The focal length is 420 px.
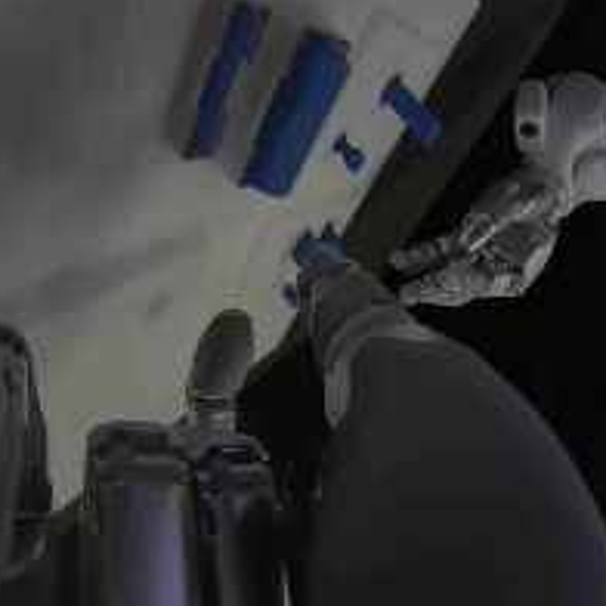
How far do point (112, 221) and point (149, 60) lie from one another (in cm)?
5.8

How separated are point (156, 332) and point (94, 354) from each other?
0.05 metres

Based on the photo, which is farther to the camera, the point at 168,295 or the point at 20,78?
the point at 168,295

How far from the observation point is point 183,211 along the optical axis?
20.1 cm

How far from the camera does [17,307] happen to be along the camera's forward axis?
0.465 ft

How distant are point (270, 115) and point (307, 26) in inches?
1.41

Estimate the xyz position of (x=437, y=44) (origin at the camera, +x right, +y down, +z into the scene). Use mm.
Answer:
(107, -167, 306)

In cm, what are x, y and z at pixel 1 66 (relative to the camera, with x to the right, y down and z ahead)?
(-7.9, -5.4, 8.9)

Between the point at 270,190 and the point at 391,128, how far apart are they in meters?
0.18

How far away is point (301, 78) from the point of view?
16.7 centimetres

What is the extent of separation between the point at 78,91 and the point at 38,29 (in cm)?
2.4

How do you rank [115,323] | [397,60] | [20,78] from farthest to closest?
[397,60], [115,323], [20,78]

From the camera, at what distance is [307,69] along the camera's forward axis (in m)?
0.17

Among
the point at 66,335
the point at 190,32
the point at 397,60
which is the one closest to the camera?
the point at 190,32

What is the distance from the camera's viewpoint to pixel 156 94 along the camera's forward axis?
0.14m

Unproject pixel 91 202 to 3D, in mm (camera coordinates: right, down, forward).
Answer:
(-80, -33, 147)

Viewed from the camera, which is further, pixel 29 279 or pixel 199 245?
pixel 199 245

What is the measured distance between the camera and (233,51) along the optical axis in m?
0.14

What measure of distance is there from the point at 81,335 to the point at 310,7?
0.16 meters

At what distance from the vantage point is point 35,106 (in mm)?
105

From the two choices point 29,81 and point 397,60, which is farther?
point 397,60

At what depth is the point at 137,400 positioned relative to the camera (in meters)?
0.28

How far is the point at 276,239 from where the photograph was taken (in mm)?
310
